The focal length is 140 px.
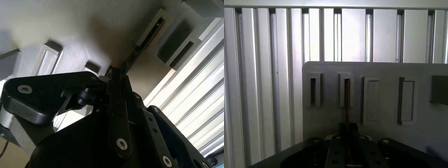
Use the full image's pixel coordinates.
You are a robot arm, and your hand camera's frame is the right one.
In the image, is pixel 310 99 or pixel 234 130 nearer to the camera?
pixel 310 99

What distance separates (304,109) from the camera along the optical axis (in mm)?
168

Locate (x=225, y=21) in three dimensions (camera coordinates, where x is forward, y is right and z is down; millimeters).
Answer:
(164, -133, -77)

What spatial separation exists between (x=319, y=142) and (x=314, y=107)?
2.48 inches

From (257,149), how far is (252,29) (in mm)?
151

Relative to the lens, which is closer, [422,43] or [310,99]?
[310,99]

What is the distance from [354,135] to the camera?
123mm

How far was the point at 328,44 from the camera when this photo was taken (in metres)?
0.170

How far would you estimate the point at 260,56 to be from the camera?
0.170 m

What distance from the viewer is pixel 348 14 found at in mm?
168

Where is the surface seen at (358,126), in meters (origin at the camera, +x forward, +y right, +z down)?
(0.170, 0.027, 0.050)

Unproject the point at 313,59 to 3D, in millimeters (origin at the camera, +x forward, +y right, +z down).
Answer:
(171, -28, -32)

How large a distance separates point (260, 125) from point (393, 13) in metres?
0.219

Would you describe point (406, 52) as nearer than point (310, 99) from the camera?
No

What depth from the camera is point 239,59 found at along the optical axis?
0.169 meters

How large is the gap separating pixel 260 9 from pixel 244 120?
13.9 centimetres

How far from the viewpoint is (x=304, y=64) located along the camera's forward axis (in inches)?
6.41

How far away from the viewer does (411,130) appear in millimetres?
174

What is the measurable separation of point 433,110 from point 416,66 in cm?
6.1

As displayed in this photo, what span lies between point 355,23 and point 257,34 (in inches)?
4.76

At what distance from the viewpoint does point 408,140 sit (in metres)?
0.175
